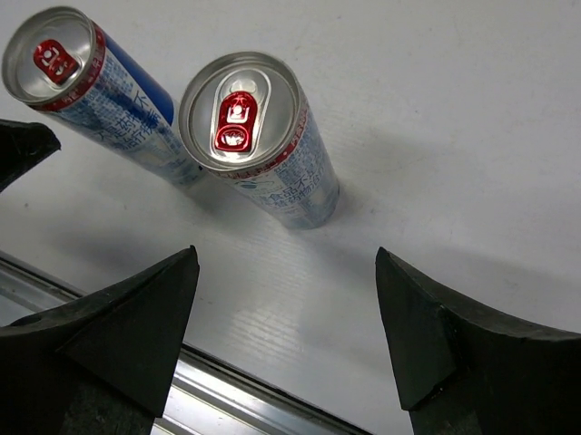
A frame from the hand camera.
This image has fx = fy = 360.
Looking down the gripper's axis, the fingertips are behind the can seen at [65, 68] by 7 centimetres.
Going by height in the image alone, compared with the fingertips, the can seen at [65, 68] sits higher.
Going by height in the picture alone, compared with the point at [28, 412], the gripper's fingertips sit higher.
